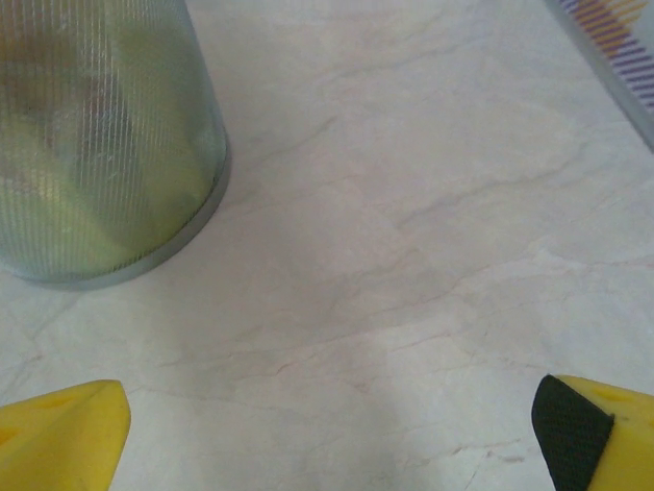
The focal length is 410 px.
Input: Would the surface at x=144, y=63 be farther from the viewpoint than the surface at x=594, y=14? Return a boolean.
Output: false
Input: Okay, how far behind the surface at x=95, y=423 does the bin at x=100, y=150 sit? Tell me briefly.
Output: 5.2 inches.
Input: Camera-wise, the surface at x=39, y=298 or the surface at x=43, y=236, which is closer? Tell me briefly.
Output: The surface at x=43, y=236, by the look of it.
